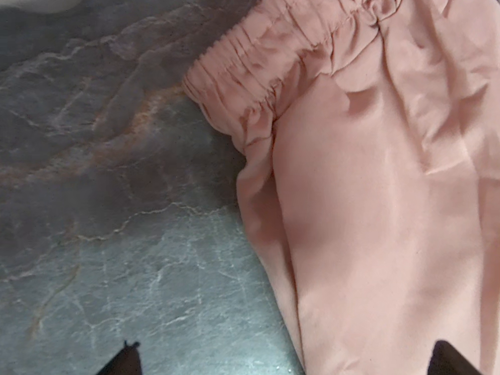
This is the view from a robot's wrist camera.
fingertips → the gathered waistband @ [329, 0] - 13 cm
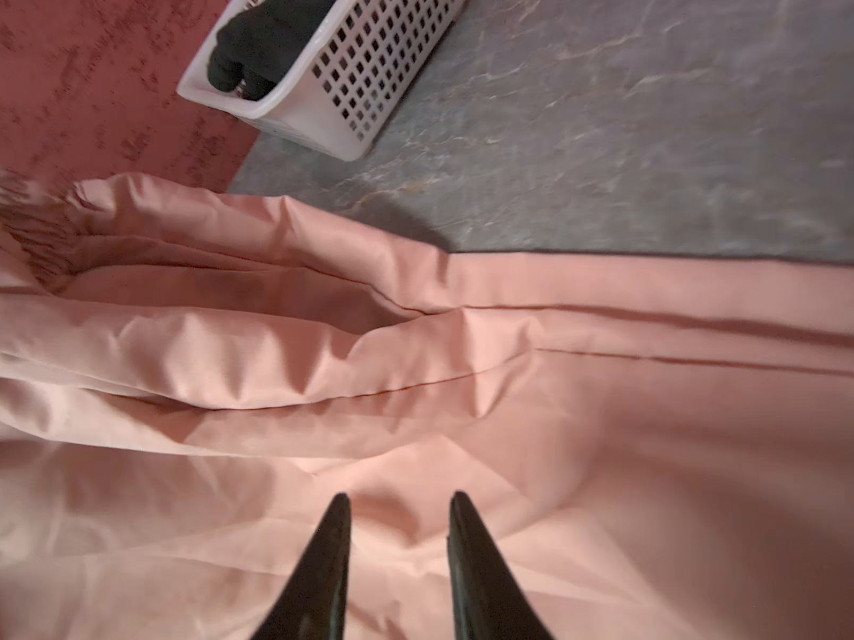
fingertips → the pink fabric @ [442, 360] - 11 cm
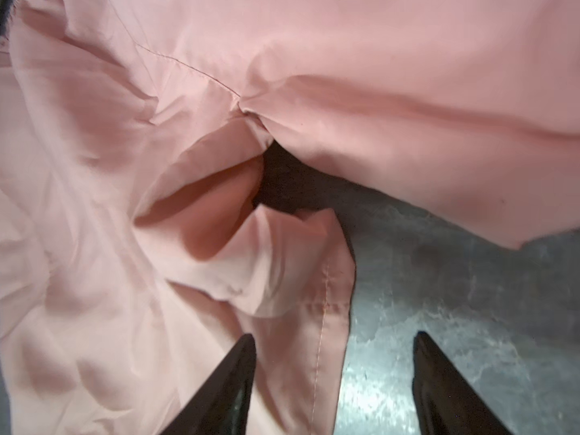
fingertips → the pink shorts @ [366, 44] - 15 cm
